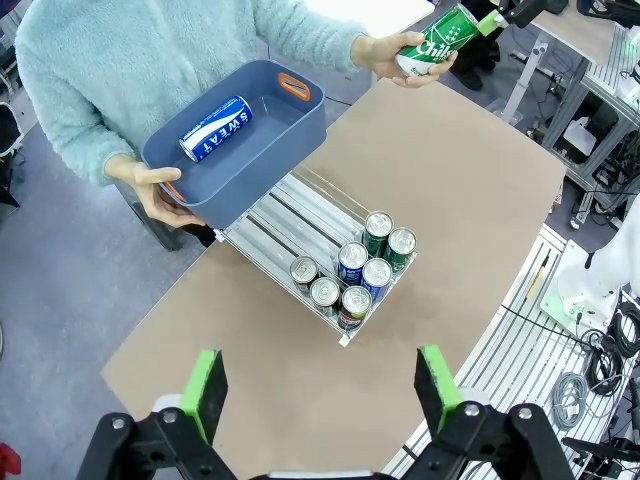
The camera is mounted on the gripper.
The spot at (547, 246) appears at a camera distance of 90.5 centimetres.
The camera sees the dispenser at (291, 225) at a depth of 80.4 centimetres.
Between the spot at (190, 153) and the spot at (155, 262), the object deeper in the scene is the spot at (155, 262).
The nearer to the camera, of the spot at (121, 339) and the spot at (292, 363), is the spot at (292, 363).
A straight line from the spot at (155, 262) to the dispenser at (291, 225) would be 125.2 centimetres long.
Out of the spot at (312, 396) and the spot at (343, 201), closest to the camera is the spot at (312, 396).
